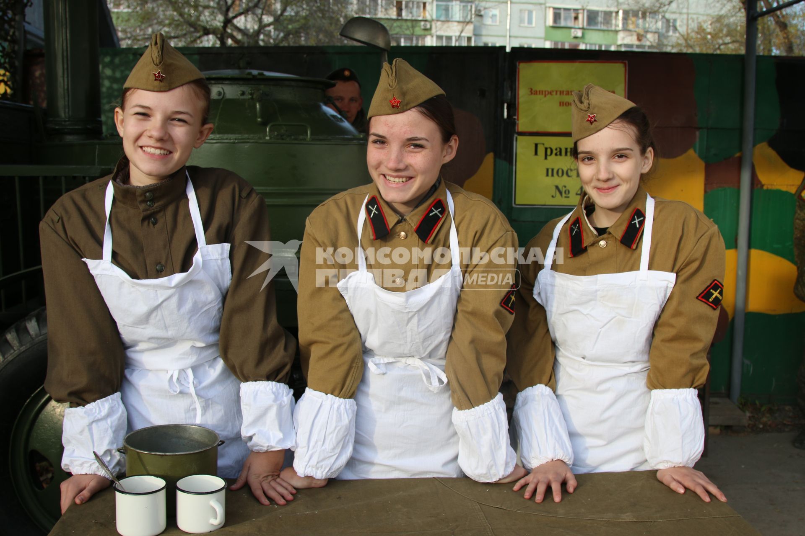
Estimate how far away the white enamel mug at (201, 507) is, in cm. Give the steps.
Endpoints: (201, 474), (201, 533)
Physical span ~ 14.4 cm
Span in pixels = 533 - 474 = 59 px
Focal length ~ 690 px
Depth = focal length * physical span / span in pixels = 690 * 14.4 / 59 = 168.4 cm
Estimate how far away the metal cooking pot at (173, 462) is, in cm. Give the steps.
Endpoints: (123, 441), (224, 442)
Physical span ~ 26.9 cm
Span in pixels = sqrt((224 - 123)**2 + (442 - 441)**2) = 101 px
Depth = focal length * physical span / span in pixels = 690 * 26.9 / 101 = 183.8 cm
